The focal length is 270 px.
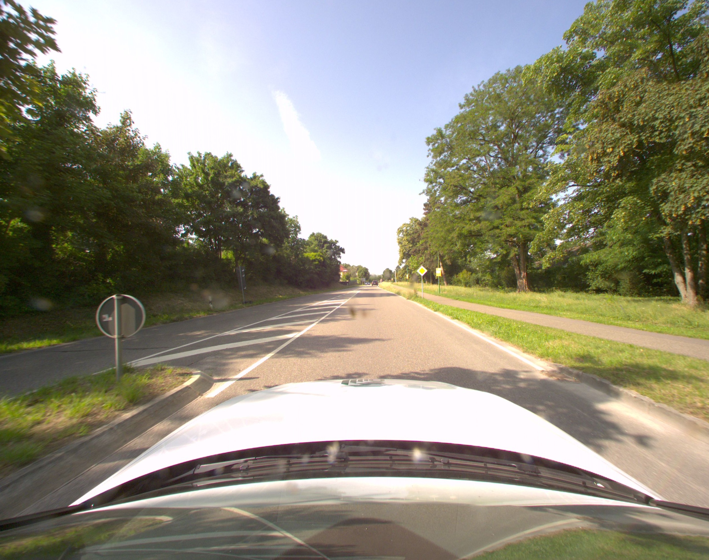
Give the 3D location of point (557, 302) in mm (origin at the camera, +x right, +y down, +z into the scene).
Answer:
(9816, 1184, 13125)

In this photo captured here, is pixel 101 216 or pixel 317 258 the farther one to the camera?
pixel 317 258

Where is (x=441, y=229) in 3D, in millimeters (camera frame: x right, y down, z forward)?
(7284, -4280, 23695)

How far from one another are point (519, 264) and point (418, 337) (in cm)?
2175

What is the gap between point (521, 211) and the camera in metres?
23.5

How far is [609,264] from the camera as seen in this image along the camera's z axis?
18.8m

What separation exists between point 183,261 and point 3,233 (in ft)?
39.0

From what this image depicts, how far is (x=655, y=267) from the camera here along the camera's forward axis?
16557mm

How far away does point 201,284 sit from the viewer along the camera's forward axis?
869 inches

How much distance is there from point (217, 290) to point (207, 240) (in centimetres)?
600

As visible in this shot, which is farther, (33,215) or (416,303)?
(416,303)

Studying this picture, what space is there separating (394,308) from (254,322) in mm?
7388

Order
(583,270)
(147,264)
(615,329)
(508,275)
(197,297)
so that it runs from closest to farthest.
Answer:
(615,329), (147,264), (197,297), (583,270), (508,275)

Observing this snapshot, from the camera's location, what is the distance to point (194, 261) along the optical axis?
22.1 metres

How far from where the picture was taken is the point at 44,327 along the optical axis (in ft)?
33.1

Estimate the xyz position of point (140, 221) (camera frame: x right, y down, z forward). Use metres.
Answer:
(-10.57, -2.69, 12.78)

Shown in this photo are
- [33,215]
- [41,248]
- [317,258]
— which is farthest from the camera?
[317,258]

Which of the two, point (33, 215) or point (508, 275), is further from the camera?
point (508, 275)

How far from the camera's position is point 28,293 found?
10759 mm

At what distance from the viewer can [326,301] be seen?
21.4 m

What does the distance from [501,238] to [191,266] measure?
971 inches

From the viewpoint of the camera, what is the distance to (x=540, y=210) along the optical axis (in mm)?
22571

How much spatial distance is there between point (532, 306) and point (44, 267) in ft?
72.9
